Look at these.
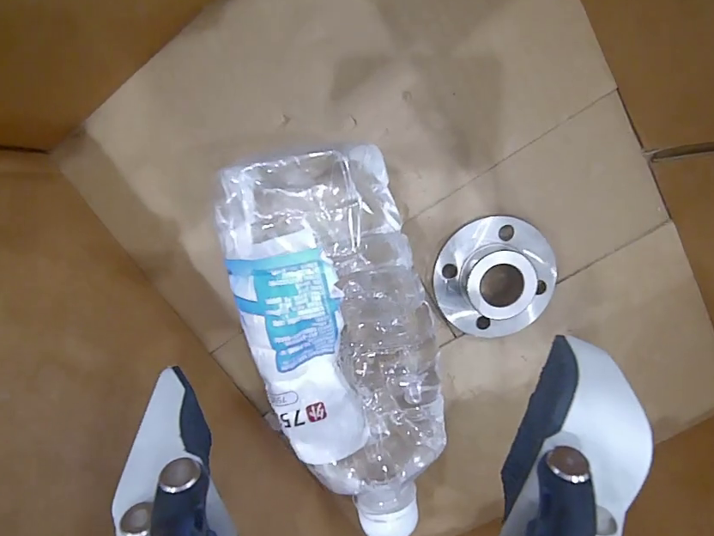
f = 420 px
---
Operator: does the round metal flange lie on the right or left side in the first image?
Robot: Right
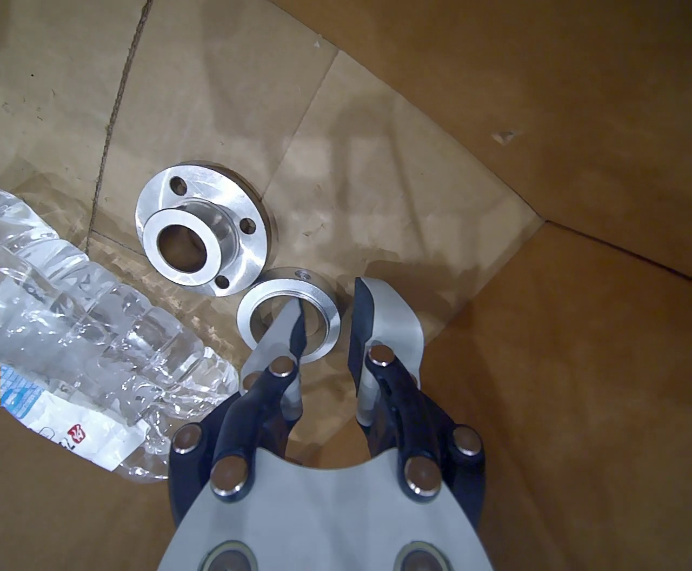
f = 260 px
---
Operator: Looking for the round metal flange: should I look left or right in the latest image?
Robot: Left
